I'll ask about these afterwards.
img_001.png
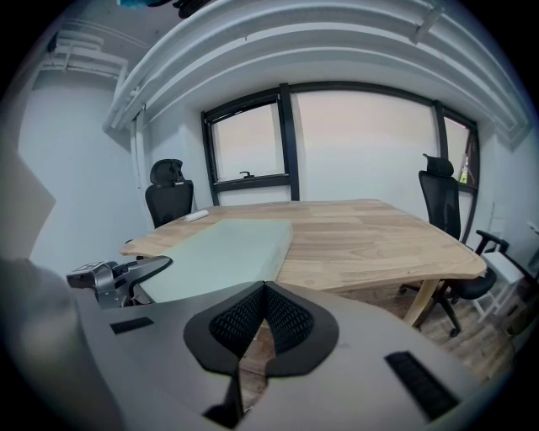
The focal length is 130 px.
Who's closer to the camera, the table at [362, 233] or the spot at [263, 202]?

The table at [362, 233] is nearer.

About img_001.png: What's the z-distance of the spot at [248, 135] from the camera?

I'd say 1.106 m.

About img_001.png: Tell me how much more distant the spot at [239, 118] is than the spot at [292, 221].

The gap is 0.564 m.

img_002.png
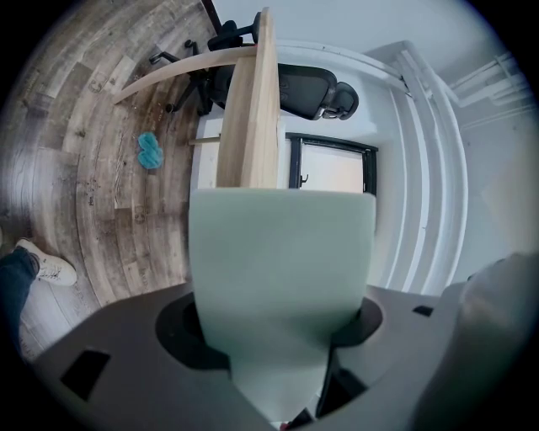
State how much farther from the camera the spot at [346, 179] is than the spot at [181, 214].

The spot at [346, 179] is farther by 0.236 m.

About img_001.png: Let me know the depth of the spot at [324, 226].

It's about 0.417 m away.

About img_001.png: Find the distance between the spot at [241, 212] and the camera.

The spot at [241, 212] sits about 0.729 m away.

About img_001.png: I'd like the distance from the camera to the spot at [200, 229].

Looks like 0.532 m.

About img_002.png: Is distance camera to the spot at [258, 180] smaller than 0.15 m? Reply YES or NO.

NO

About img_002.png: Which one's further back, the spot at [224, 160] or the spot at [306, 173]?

The spot at [306, 173] is farther.

